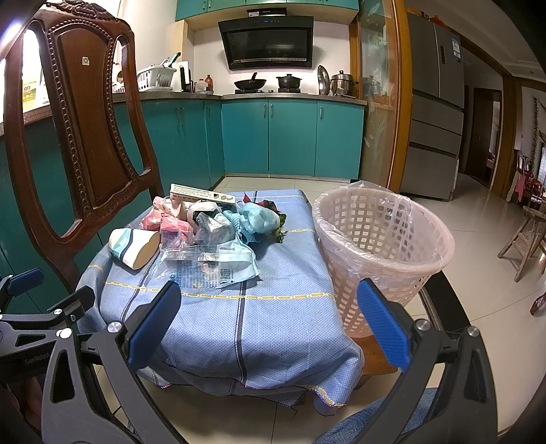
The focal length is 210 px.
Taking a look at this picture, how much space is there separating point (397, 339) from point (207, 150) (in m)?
1.676

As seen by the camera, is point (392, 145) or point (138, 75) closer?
point (138, 75)

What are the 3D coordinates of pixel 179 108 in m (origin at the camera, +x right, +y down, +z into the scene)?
(-0.540, -0.674, 1.026)

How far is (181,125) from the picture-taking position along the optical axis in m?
1.084

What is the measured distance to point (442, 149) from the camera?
1398 millimetres

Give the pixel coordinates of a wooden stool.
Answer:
(525, 239)

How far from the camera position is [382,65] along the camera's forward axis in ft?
3.622

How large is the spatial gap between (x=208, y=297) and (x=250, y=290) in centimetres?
5.7

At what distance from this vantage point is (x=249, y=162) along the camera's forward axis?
1.941m

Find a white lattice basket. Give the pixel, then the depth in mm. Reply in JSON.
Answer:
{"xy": [382, 246], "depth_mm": 482}

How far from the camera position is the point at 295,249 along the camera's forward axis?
34.5cm

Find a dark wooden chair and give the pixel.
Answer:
(78, 136)

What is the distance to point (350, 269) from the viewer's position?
28.1cm

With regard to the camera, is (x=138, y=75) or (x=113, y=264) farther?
(x=138, y=75)

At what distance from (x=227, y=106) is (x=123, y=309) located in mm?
1888

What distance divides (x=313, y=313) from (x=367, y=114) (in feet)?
6.157

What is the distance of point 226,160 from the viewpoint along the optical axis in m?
1.952

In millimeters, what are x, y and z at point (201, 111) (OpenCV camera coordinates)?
(-505, -811, 1325)

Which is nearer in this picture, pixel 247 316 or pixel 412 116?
pixel 247 316

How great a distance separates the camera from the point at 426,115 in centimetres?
129.9
